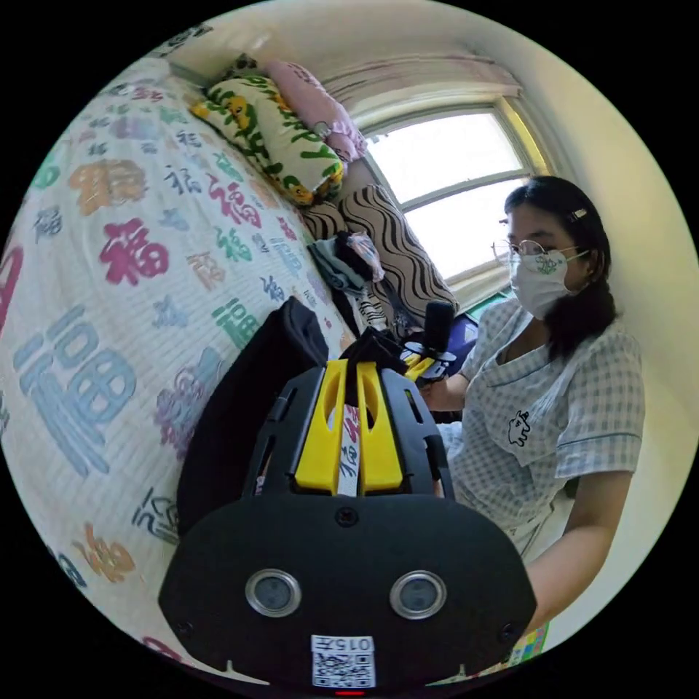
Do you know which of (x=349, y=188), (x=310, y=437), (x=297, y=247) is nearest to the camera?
(x=310, y=437)

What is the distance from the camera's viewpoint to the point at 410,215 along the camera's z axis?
1.157 metres

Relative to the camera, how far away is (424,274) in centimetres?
95.6

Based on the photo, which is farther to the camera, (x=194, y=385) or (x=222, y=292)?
(x=222, y=292)

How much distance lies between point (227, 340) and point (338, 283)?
0.552 meters

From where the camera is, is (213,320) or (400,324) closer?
(213,320)

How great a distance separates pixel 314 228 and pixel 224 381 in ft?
2.838

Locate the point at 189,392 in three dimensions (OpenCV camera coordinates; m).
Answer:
(-0.174, 0.037, 0.176)

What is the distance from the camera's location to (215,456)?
17.2 centimetres

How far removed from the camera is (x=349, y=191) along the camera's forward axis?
35.13 inches

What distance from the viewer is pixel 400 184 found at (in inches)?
41.53

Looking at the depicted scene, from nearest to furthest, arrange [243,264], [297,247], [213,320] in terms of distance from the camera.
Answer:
[213,320]
[243,264]
[297,247]

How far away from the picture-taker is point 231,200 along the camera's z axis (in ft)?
1.100

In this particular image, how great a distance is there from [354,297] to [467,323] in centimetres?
65.6

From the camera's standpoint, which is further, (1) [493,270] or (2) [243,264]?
(1) [493,270]

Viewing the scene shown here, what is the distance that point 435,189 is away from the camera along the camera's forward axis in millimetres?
1040

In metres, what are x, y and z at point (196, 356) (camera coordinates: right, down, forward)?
(-0.182, -0.001, 0.198)

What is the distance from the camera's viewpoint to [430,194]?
3.427 ft

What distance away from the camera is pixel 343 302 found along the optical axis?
0.767 meters

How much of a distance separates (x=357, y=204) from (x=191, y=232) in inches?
33.82

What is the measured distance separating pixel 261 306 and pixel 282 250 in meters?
0.253

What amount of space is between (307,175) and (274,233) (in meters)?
0.353

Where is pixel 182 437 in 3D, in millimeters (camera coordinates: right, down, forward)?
(-167, 78, 150)
